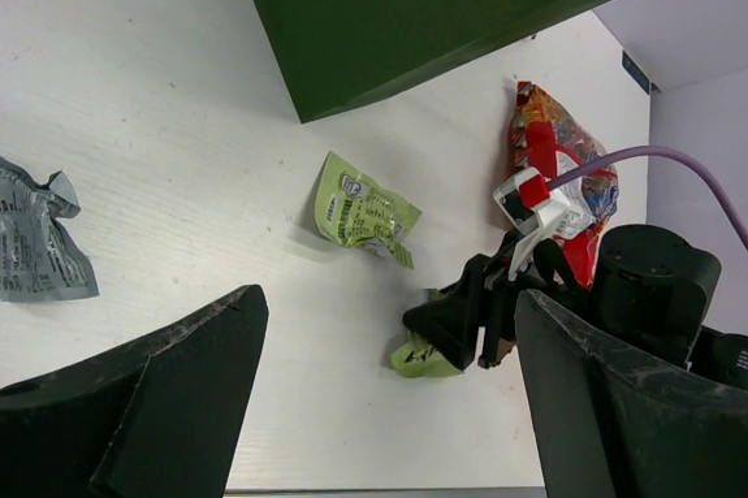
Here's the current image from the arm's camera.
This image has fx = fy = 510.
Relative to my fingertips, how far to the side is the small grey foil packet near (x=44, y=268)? left by 194 mm
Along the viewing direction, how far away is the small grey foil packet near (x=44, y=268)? ~277 mm
